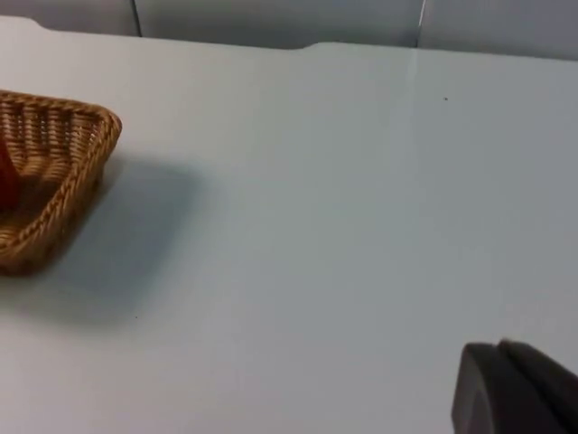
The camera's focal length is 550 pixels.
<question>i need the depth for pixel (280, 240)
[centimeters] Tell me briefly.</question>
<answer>Looking through the camera, pixel (280, 240) is about 51.7 cm away.</answer>
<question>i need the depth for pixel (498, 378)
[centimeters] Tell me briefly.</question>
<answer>Looking through the camera, pixel (498, 378) is about 10.0 cm away.</answer>
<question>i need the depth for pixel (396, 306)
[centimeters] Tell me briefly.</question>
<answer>Looking through the camera, pixel (396, 306) is about 46.6 cm away.</answer>
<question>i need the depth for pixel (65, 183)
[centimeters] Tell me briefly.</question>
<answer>Looking through the camera, pixel (65, 183) is about 48.1 cm away.</answer>
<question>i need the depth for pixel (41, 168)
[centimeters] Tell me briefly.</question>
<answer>Looking through the camera, pixel (41, 168) is about 56.3 cm away.</answer>
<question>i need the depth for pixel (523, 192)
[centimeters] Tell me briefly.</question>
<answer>Looking through the camera, pixel (523, 192) is about 56.8 cm away.</answer>
